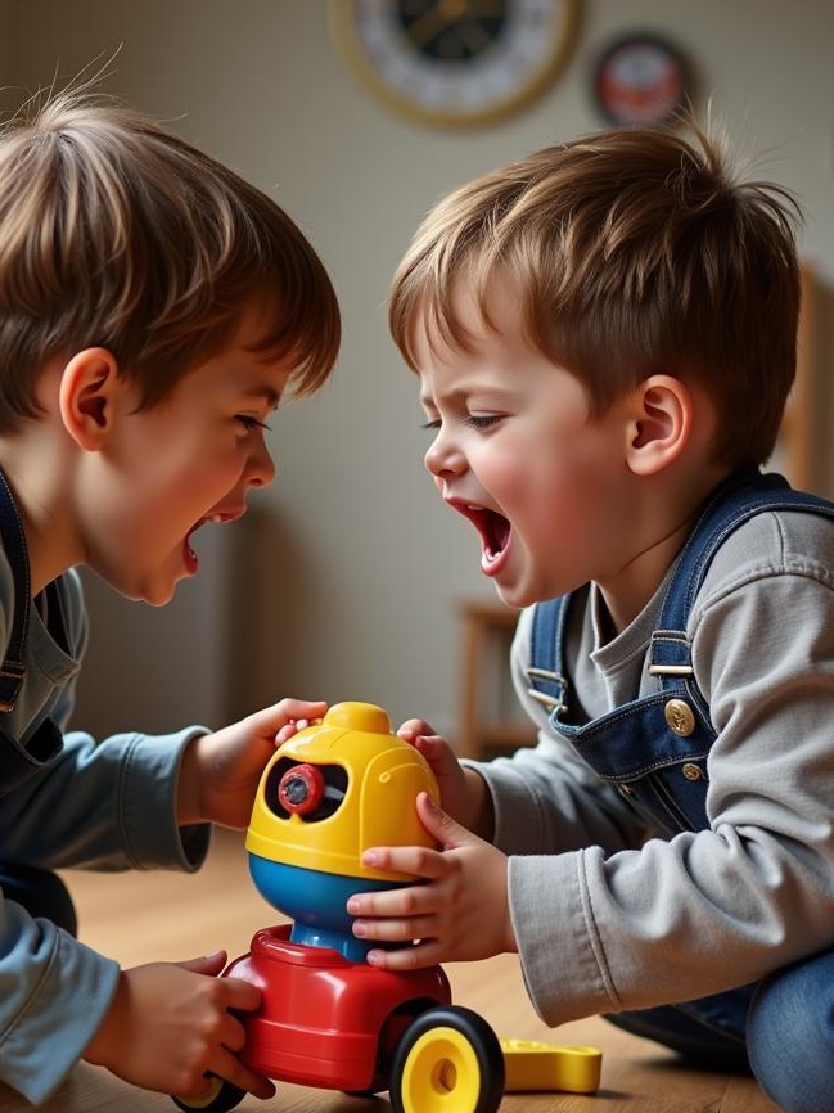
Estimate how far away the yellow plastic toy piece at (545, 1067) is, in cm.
117.1
